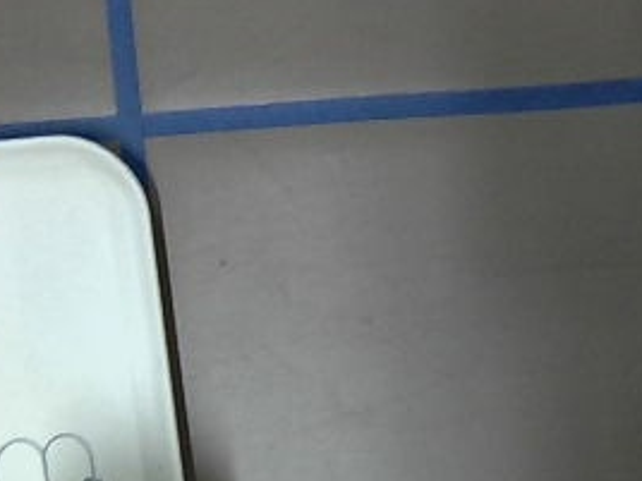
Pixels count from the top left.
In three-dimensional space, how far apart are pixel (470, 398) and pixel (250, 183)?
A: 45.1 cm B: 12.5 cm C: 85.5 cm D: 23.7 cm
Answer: B
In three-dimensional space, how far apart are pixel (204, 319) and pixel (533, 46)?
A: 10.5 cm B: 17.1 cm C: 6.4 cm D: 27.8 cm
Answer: B
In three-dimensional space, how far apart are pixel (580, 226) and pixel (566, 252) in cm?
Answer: 1.2 cm
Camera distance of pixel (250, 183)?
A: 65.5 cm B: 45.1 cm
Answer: B
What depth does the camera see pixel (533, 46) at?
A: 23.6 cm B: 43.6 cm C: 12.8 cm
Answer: B
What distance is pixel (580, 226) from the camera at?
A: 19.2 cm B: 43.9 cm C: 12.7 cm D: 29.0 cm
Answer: B
